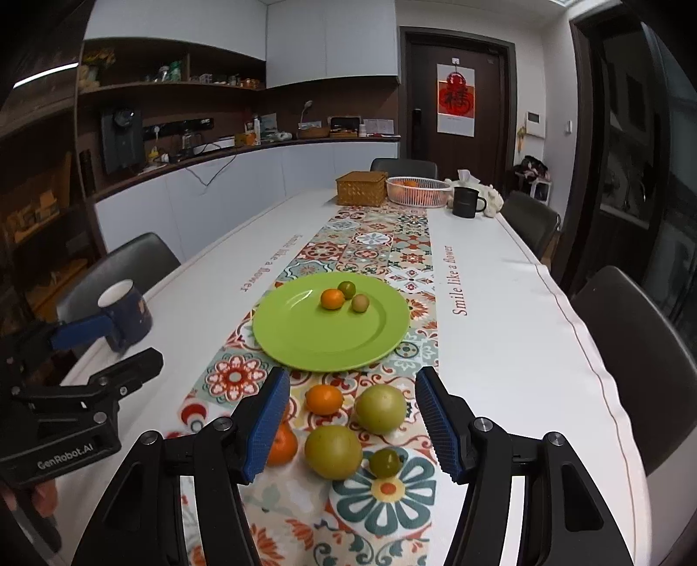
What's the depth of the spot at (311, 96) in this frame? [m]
1.748 metres

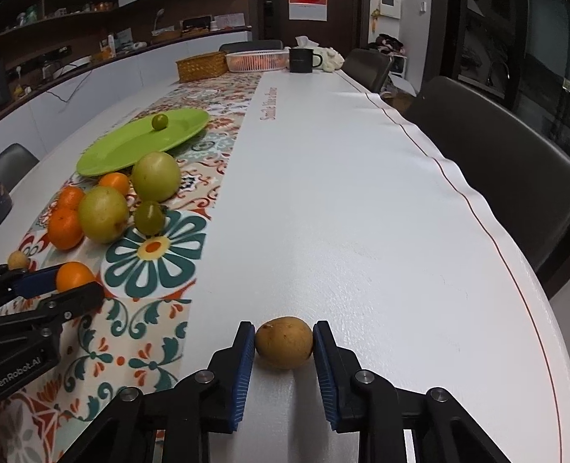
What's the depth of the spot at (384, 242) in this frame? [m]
0.185 metres

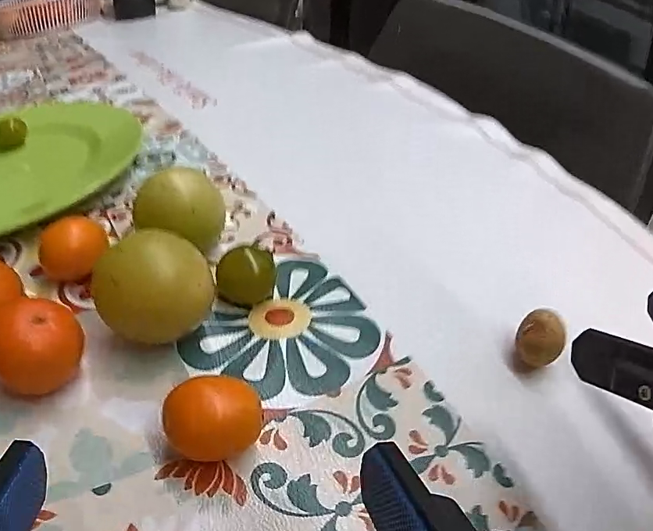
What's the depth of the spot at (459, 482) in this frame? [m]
0.168 metres

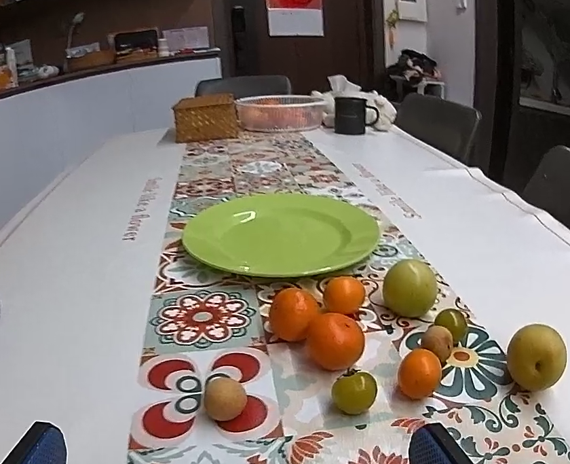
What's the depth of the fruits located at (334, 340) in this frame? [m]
0.271 metres

